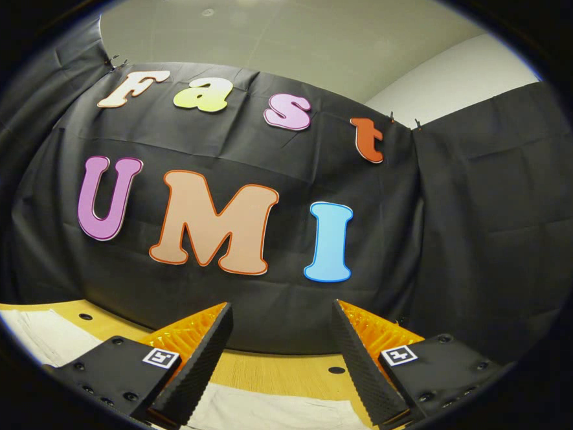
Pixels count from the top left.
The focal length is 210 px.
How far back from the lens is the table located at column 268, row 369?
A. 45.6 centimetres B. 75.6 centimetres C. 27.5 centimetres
A. 45.6 centimetres

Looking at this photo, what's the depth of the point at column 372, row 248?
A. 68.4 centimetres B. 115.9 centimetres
A. 68.4 centimetres

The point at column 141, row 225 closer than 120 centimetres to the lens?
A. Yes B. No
A. Yes

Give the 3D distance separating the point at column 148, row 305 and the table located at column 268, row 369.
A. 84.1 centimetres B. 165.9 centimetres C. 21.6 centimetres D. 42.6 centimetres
D. 42.6 centimetres

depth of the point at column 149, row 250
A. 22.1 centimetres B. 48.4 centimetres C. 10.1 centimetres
B. 48.4 centimetres

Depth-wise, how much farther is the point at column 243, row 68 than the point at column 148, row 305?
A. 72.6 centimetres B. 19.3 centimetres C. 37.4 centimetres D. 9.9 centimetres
B. 19.3 centimetres

